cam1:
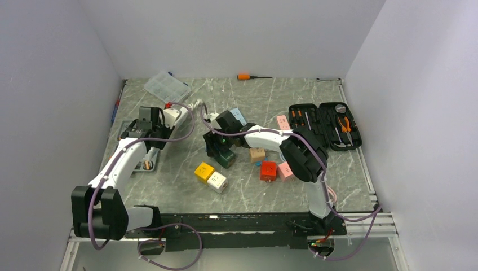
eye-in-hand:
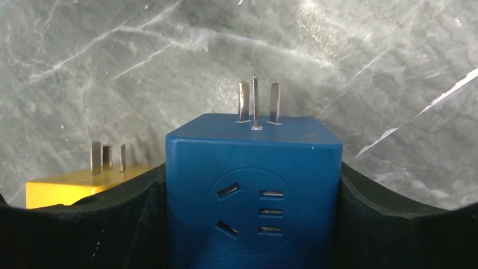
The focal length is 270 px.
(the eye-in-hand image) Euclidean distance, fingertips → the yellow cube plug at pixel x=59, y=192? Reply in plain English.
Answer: It's 110 millimetres.
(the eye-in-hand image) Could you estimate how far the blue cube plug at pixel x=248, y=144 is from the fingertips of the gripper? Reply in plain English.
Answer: 61 millimetres away.
